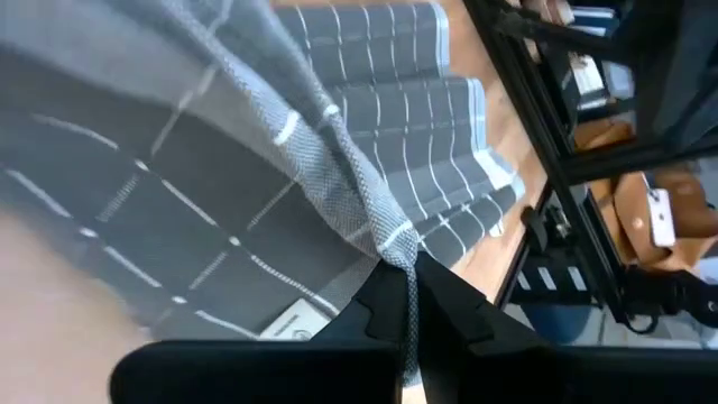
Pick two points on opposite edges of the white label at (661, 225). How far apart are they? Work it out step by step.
Real span ≈ 15.1 cm
Edges: (656, 189), (665, 246)
Apparent span = √((665 − 656)² + (246 − 189)²) = 58 px
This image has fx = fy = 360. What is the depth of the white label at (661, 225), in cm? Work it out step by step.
Distance = focal length × real span ÷ apparent span = 360 × 15.1 ÷ 58 = 93.7 cm
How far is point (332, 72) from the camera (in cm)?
25.3
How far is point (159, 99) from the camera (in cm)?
17.2
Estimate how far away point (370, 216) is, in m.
0.102
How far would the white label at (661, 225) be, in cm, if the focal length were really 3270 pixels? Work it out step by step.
Distance = focal length × real span ÷ apparent span = 3270 × 15.1 ÷ 58 = 851.3 cm
